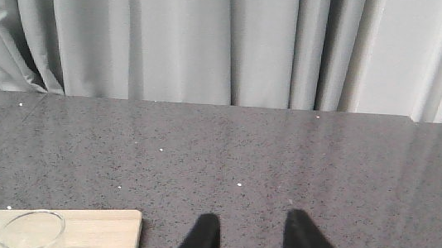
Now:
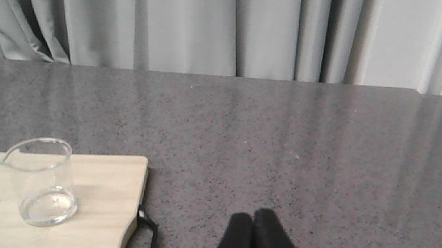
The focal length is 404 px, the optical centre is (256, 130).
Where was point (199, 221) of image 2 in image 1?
out of view
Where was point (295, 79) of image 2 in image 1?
[290, 107]
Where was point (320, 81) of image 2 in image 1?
[315, 108]
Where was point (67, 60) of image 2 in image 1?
[61, 91]
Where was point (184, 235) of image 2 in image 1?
out of view
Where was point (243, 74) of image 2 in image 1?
[238, 103]
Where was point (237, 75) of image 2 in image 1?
[232, 104]
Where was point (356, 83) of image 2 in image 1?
[350, 110]
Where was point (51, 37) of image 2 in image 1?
[45, 69]
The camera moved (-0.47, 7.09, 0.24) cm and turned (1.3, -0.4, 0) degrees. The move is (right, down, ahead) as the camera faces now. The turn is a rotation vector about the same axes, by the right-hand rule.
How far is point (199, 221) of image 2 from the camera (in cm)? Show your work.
Same point in image 1: out of view, so can't triangulate
Depth ≈ 39.5 cm
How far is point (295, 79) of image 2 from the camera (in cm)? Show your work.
Same point in image 1: (290, 107)
Lens distortion: small
Without the rotation = (290, 107) rotated by (-1.3, 0.4, 0) degrees = (293, 116)
Shift in y = 116 - 79 = 37 px
Pixels from centre = 116 - 130 = -14 px
Depth = (focal length × move down - pixels from centre × move ahead) / shift = (404 × 7.09 - (-14) × 0.24) / 37 = (2864.36 - (-3.36)) / 37 = 2867.72 / 37 = 77.5 cm
